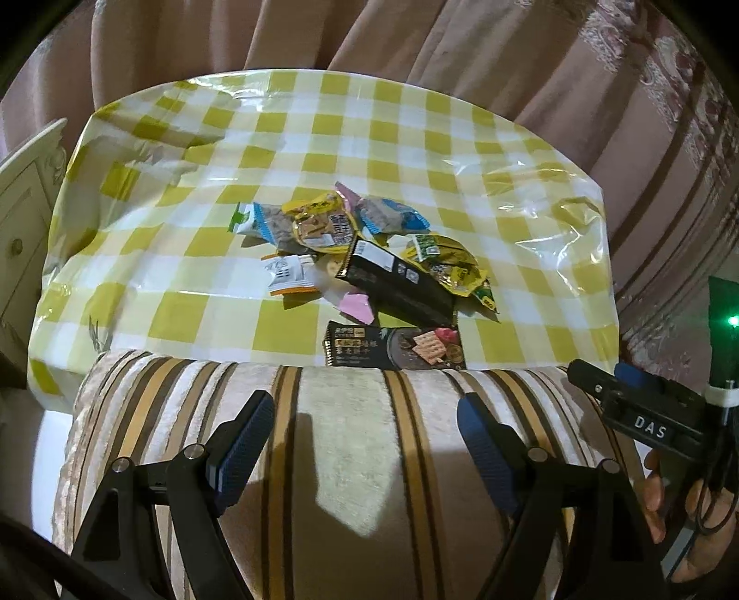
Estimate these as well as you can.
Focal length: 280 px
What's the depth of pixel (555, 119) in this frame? 43.9 centimetres
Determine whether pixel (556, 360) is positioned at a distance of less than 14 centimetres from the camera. no
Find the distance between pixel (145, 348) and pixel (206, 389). 13.0 centimetres
